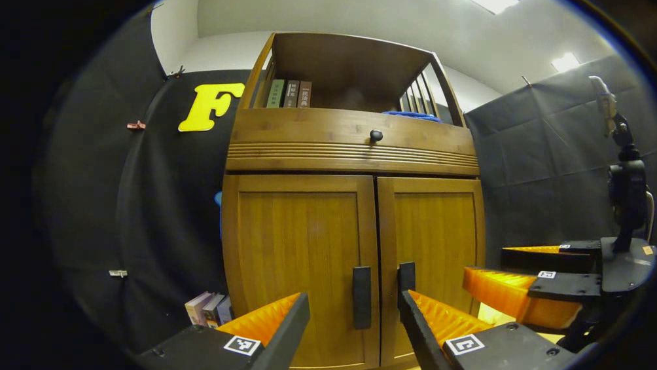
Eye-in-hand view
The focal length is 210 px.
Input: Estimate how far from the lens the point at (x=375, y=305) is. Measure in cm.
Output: approx. 32.5 cm
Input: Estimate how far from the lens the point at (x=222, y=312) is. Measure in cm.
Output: approx. 39.3 cm
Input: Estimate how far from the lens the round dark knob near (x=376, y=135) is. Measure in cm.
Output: approx. 39.2 cm
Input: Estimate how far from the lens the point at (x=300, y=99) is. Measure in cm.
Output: approx. 68.2 cm
